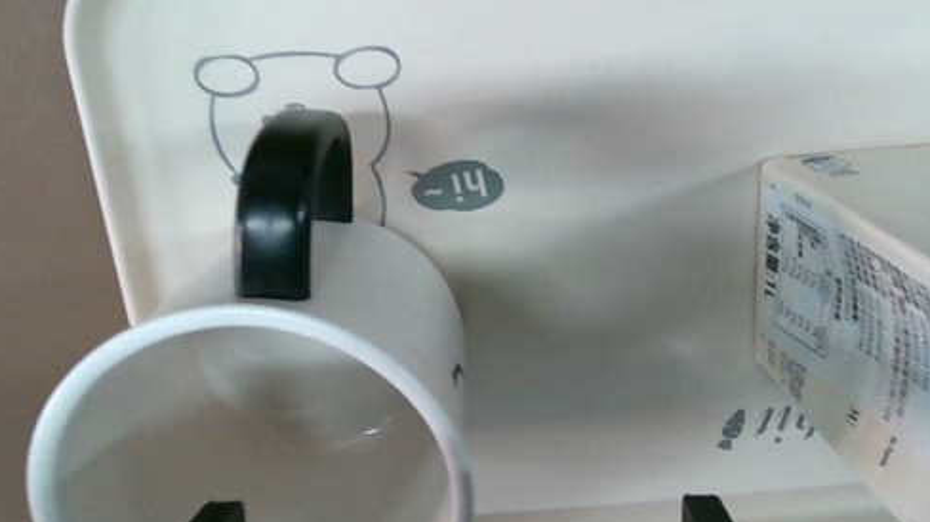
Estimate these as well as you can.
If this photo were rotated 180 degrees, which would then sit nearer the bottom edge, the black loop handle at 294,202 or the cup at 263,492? The black loop handle
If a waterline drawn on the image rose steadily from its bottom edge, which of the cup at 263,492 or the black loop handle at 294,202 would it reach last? The black loop handle
